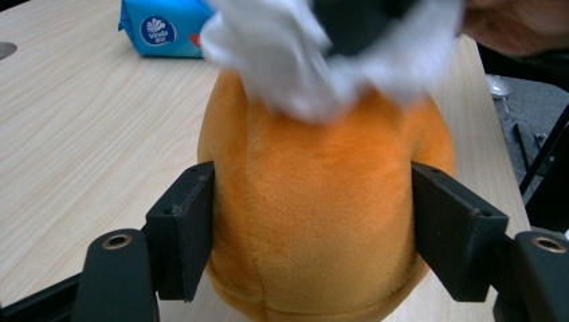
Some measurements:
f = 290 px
Input: Where along the depth axis is the wipe seen at column 295, row 61, counting from the camera? Tell me briefly.
Output: Maybe 6.7 centimetres.
Input: Estimate the depth separation of the surface at column 130, row 65 relative to the surface at column 479, row 32. Tell me briefly.
Output: Around 14.1 centimetres, I think.
Input: Find the distance between the plush seen at column 316, row 201 and the wipe seen at column 295, row 61. Tell me briefly.
Output: My estimate is 3.3 centimetres.
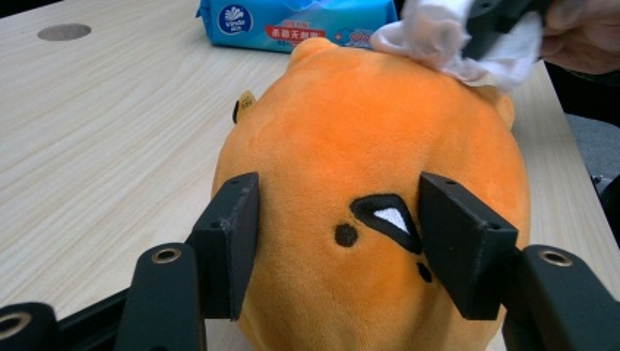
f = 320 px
Input: Where along the depth axis is the plush seen at column 366, row 146, counting from the camera? Tell me briefly.
Output: Maybe 9.0 centimetres.
Input: Find the distance between the plush seen at column 366, row 146 and the surface at column 600, row 161. Tell me briefly.
Output: My estimate is 166.5 centimetres.
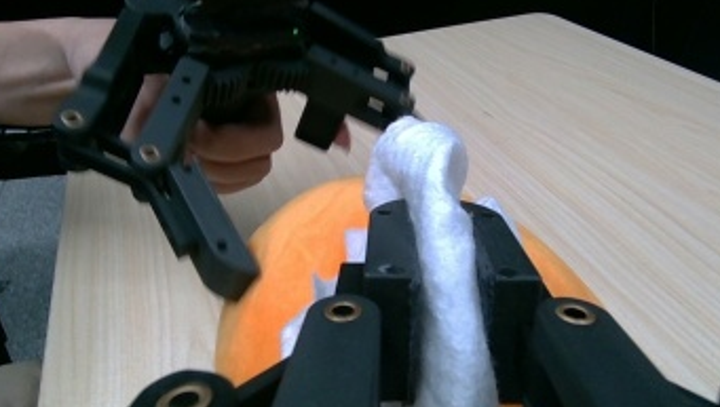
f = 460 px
Input: Where along the depth axis is the ball seen at column 277, row 258, counting from the camera? Tell me briefly.
Output: Maybe 12.2 centimetres.
Input: Find the distance between the ball seen at column 277, row 258 and the white wipe seen at column 429, row 173. Tell me briefly.
Output: My estimate is 5.0 centimetres.
